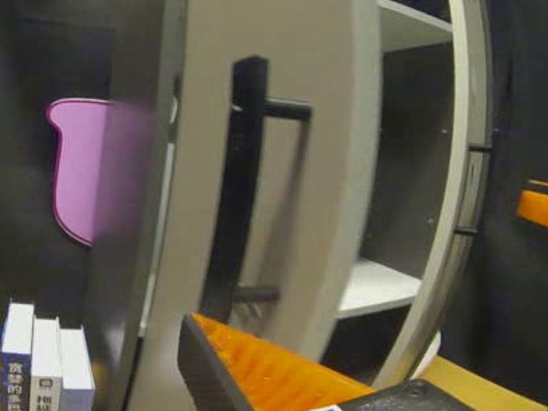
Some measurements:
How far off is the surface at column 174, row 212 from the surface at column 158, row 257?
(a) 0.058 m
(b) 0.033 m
(a)
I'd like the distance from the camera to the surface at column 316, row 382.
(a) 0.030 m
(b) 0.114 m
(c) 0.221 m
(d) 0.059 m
(b)
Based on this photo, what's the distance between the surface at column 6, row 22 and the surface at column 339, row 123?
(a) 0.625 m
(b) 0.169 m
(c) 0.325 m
(a)
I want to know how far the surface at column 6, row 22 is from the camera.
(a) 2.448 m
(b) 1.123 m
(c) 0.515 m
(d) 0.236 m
(c)
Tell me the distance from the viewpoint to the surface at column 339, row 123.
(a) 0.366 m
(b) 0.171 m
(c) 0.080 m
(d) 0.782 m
(b)
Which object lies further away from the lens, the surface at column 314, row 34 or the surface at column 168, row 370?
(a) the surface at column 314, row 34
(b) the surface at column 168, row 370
(b)
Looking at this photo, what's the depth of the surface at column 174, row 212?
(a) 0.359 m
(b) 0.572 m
(a)
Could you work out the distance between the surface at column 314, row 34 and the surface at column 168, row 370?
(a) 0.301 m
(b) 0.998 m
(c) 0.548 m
(a)
